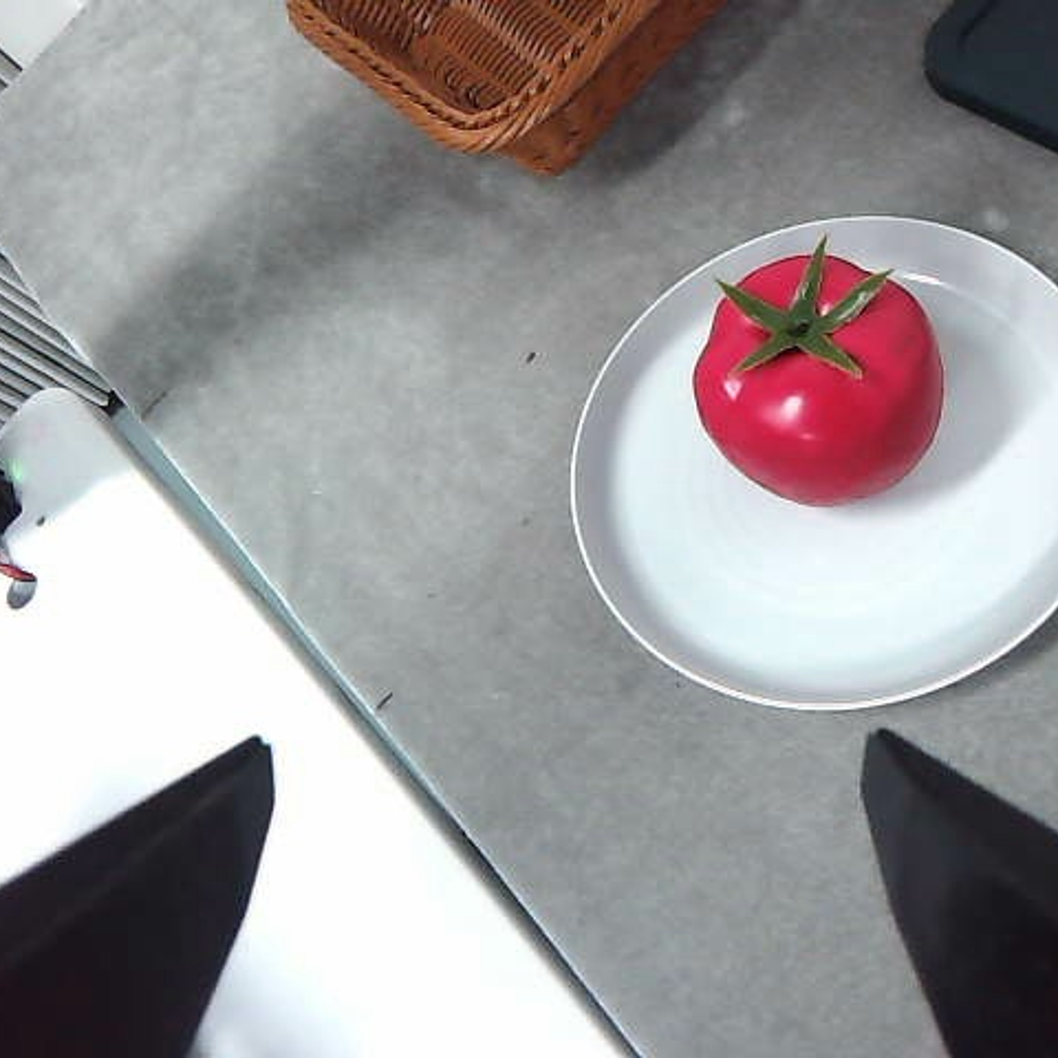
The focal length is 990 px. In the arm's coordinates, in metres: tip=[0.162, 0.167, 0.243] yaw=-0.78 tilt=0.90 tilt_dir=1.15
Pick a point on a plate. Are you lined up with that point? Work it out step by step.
Plate: pixel (862, 605)
Where the gripper would land if lowered vertically: (860, 914)
Offset right in the picture ≈ 0.013 m
Offset up in the picture ≈ 0.096 m
Picture right, in the arm's axes = (cos(yaw), sin(yaw)) = (cos(-0.78), sin(-0.78)) = (0.711, -0.703)
Picture up, in the arm's axes = (-sin(yaw), cos(yaw)) = (0.703, 0.711)
Move = offset right * picture right + offset up * picture up = 0.013 * (0.711, -0.703) + 0.096 * (0.703, 0.711) = (0.077, 0.059) m
Goal = tip + move = (0.162, 0.167) + (0.077, 0.059) = (0.239, 0.226) m
Length of the move = sqrt(0.077^2 + 0.059^2) = 0.097 m
Lined up (within 0.02 m)? 0.097 >= 0.02, so no
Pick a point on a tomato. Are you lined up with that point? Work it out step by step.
Tomato: pixel (818, 375)
Where the gripper would land if lowered vertically: (860, 914)
Offset right in the picture ≈ 0.016 m (measured in the arm's xy plane; from this camera angle, the point appears left of the landing spot)
Offset up in the picture ≈ 0.146 m
Picture right, in the arm's axes = (cos(yaw), sin(yaw)) = (cos(-0.78), sin(-0.78)) = (0.711, -0.703)
Picture up, in the arm's axes = (-sin(yaw), cos(yaw)) = (0.703, 0.711)
Move = offset right * picture right + offset up * picture up = 0.016 * (0.711, -0.703) + 0.146 * (0.703, 0.711) = (0.114, 0.093) m
Goal = tip + move = (0.162, 0.167) + (0.114, 0.093) = (0.276, 0.260) m
Length of the move = sqrt(0.114^2 + 0.093^2) = 0.147 m
Lined up (within 0.02 m)? 0.147 >= 0.02, so no
